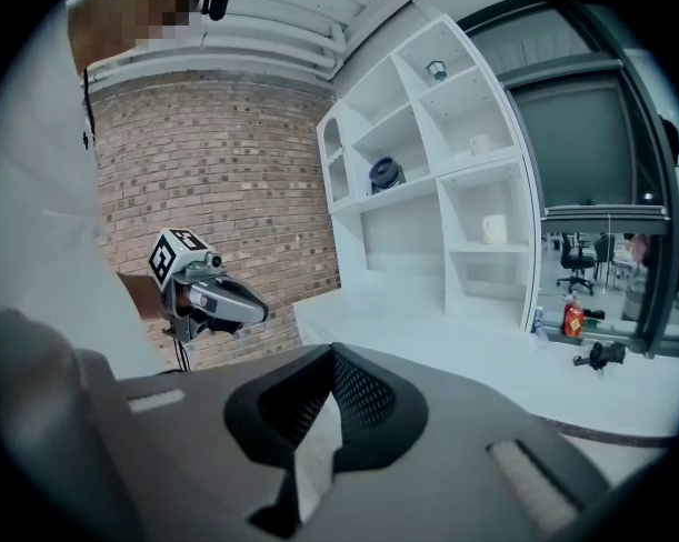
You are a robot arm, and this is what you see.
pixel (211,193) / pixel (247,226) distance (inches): 11.5
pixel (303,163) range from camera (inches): 42.4
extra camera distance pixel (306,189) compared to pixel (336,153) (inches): 9.4
